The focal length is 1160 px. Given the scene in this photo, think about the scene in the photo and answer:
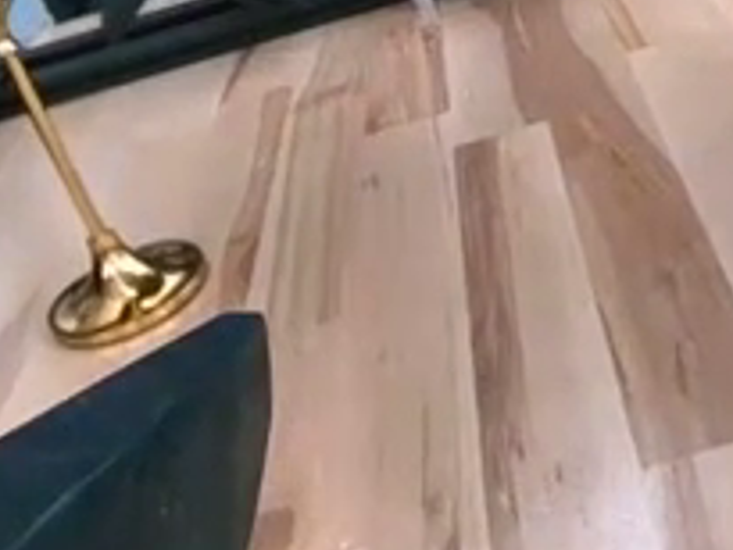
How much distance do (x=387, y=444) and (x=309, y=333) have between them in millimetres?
80

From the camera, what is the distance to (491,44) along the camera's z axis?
1.992 feet

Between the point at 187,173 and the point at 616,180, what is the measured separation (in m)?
0.241

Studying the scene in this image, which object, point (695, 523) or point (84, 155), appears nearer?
point (695, 523)

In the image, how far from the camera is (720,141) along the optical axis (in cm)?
44.7

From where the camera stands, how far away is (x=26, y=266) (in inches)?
22.34

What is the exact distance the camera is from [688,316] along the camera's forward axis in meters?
0.363

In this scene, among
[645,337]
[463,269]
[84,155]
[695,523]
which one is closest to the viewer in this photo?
[695,523]

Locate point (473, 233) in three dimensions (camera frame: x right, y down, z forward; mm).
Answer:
(43, -17, 452)

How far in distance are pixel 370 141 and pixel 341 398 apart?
0.645 ft

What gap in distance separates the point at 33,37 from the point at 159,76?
0.158 m

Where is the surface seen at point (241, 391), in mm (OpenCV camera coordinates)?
(-10, 9, 99)

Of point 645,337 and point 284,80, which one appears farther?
point 284,80

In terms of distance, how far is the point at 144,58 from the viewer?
75.3 cm

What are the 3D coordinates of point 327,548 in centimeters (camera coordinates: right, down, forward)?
(-0.9, 7.6, 33.6)

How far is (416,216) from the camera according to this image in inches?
18.93

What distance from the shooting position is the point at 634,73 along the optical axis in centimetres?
52.1

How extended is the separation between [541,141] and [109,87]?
358 millimetres

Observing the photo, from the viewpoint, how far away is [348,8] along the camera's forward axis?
2.373 feet

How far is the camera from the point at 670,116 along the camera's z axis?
1.566ft

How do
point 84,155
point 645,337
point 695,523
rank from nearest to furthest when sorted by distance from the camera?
point 695,523, point 645,337, point 84,155

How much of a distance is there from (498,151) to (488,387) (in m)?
0.160
